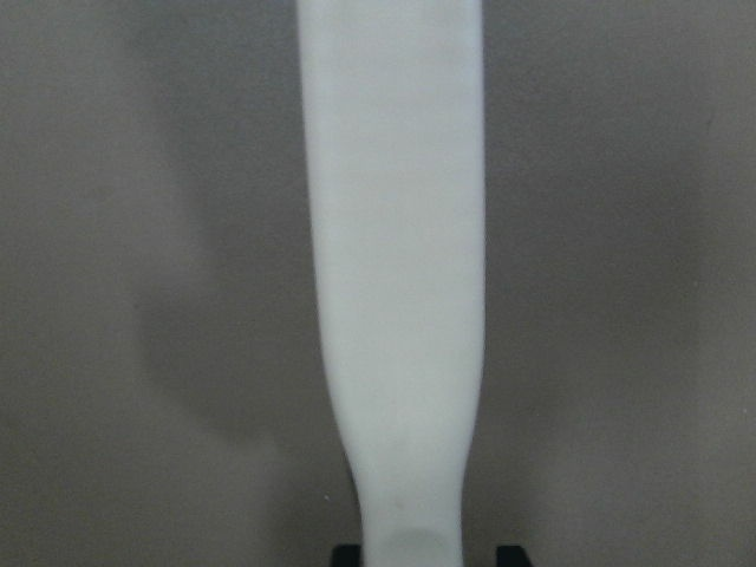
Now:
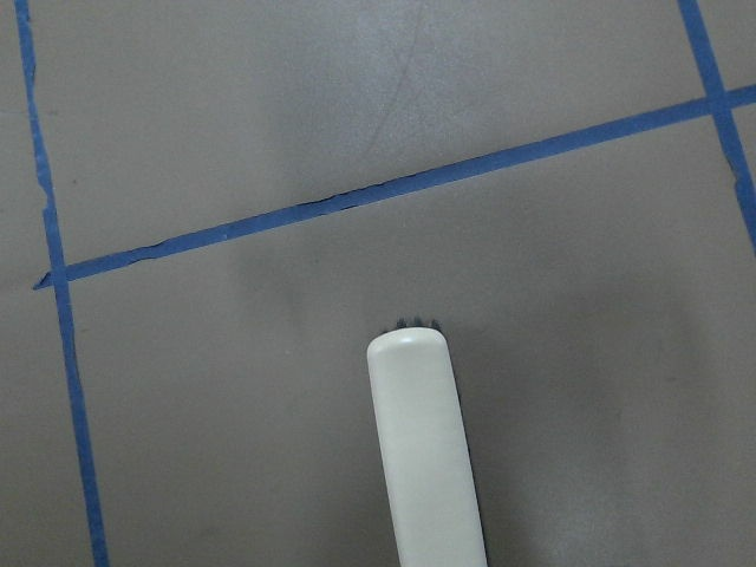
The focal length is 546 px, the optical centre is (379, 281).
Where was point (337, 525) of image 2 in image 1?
[207, 262]
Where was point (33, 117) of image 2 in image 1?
out of view
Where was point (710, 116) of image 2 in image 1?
out of view
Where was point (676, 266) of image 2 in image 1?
out of view
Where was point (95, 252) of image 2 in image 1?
out of view
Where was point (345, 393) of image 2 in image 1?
[241, 31]
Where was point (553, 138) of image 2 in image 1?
out of view
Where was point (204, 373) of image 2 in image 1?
out of view
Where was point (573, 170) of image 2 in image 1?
out of view
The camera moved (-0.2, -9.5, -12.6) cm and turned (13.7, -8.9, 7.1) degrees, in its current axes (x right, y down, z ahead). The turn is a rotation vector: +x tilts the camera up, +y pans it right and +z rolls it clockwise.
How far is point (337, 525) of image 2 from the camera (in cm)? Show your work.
Match in image 1: (207, 262)
Lens distortion: small
Corrected for the turn = (207, 262) rotated by (-13.7, 8.9, -7.1) degrees = (301, 409)
Shift in y = 409 - 525 = -116 px
Pixels from centre = 409 - 281 = 128 px
Depth = (focal length · move down - pixels from centre · move ahead) / shift = (546 · (-9.5) - 128 · (-12.6)) / (-116) = (-5187 - (-1612.8)) / (-116) = -3574.2 / (-116) = 30.8 cm
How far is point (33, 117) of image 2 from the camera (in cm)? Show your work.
Match in image 1: out of view, so can't triangulate
Depth by eye ≈ 35.8 cm
